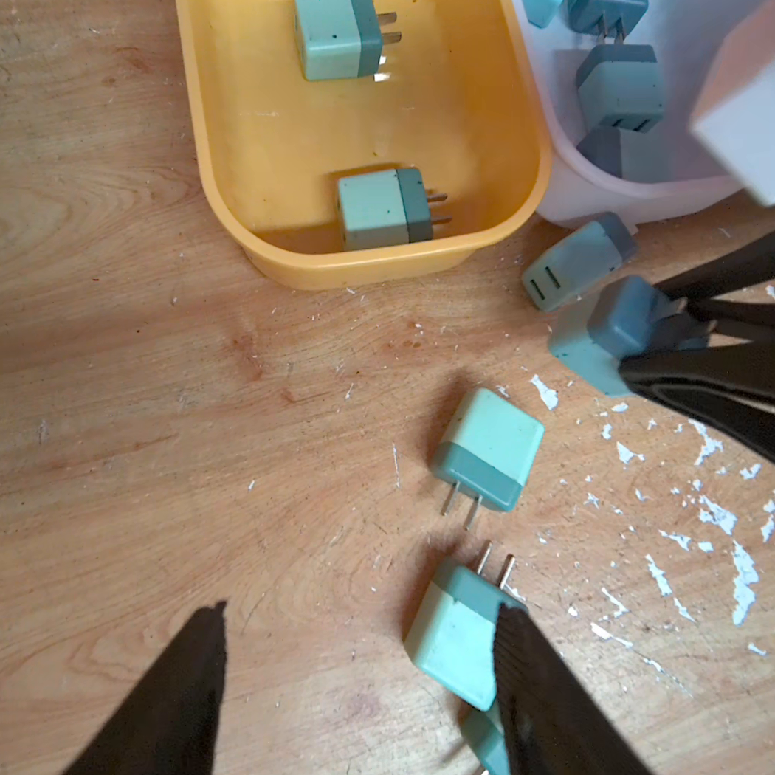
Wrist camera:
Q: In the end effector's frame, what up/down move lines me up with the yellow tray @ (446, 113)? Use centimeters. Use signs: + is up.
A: 7.1
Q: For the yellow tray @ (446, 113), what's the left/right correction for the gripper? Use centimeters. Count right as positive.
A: 5.7
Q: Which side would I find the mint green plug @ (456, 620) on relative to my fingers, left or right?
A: right
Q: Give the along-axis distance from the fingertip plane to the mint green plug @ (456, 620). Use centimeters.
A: 8.3
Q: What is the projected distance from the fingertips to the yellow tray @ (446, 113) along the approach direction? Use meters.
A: 0.274
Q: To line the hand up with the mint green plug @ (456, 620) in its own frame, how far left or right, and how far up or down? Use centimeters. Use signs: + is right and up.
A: (4.6, -11.2)
